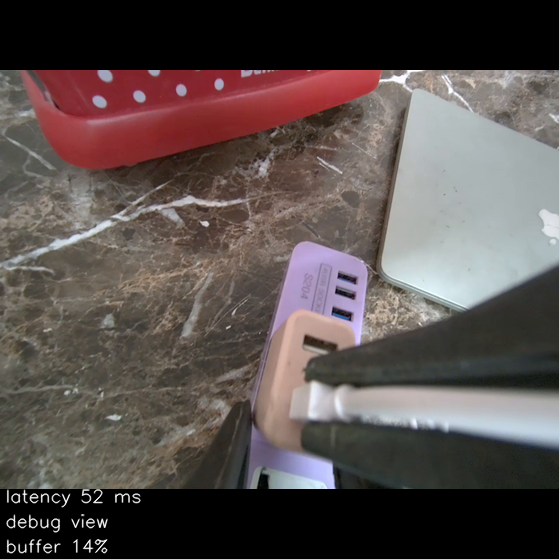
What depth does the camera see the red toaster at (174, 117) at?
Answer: roughly 15.3 centimetres
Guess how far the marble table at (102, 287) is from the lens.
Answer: roughly 15.2 centimetres
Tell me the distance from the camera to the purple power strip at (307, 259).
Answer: roughly 14.1 centimetres
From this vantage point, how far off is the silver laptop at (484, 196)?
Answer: roughly 20.2 centimetres
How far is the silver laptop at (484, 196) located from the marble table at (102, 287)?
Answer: roughly 30.7 centimetres
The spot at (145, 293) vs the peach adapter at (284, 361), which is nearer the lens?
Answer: the peach adapter at (284, 361)
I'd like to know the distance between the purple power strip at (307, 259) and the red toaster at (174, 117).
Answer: roughly 12.0 centimetres
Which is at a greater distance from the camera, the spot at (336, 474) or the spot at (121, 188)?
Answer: the spot at (121, 188)
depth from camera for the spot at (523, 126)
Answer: roughly 26.9 centimetres
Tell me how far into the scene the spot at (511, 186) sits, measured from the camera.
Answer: roughly 21.1 centimetres
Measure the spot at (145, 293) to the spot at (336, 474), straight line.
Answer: roughly 13.9 centimetres
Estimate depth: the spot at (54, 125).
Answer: roughly 14.1 centimetres
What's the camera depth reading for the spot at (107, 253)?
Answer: roughly 15.9 centimetres
